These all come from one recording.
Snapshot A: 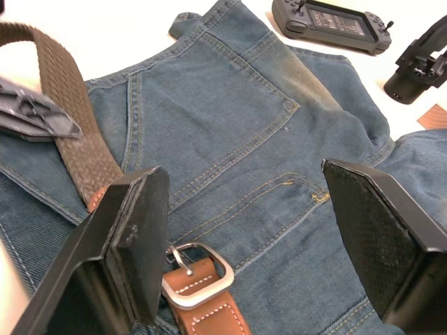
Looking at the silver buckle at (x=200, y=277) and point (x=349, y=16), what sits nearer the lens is the silver buckle at (x=200, y=277).
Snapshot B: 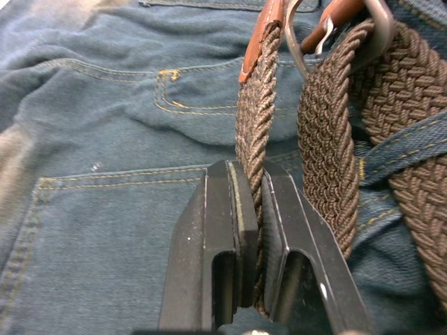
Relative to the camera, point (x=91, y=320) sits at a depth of fourteen centimetres.
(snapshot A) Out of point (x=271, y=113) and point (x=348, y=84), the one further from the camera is point (x=348, y=84).
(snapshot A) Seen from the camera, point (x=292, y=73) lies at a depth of thirty-three centimetres.
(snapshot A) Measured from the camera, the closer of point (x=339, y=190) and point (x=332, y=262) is point (x=339, y=190).
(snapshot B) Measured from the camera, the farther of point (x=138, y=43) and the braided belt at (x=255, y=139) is point (x=138, y=43).
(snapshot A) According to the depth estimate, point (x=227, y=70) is thirty-two centimetres from the camera.
